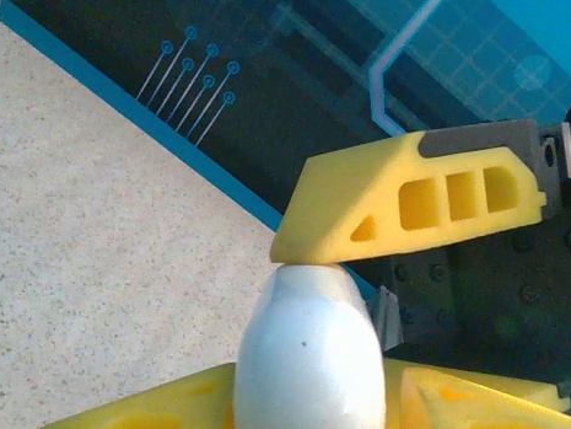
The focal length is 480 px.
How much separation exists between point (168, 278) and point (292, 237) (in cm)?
43.6

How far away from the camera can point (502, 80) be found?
1.955ft

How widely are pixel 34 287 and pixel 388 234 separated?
1.310 ft

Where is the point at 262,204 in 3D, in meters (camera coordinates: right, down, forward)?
(-0.035, -0.015, 0.745)

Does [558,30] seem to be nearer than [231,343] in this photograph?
No

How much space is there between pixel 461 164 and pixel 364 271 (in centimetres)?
67.6

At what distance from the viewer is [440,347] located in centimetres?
16.1

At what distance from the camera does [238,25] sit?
65.0 cm

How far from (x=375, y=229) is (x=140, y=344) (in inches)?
15.31

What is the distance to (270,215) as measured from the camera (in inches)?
29.01

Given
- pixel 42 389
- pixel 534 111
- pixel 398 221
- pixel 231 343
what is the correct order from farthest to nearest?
1. pixel 534 111
2. pixel 231 343
3. pixel 42 389
4. pixel 398 221

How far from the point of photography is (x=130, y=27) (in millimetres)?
688

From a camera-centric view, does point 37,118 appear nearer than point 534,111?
Yes

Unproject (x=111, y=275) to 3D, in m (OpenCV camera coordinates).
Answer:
(-0.167, 0.059, 0.471)

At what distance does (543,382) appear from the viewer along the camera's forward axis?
0.121m

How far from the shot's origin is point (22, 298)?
1.324ft

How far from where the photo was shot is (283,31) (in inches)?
25.16

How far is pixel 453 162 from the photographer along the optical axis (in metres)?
0.103

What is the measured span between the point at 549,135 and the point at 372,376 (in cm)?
9.6

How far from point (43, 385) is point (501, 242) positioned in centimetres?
35.2

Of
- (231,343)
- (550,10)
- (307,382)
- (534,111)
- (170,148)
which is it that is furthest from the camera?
(170,148)

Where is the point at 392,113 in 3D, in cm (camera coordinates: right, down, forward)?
(14.8, -13.9, 65.0)

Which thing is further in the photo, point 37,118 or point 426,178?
point 37,118
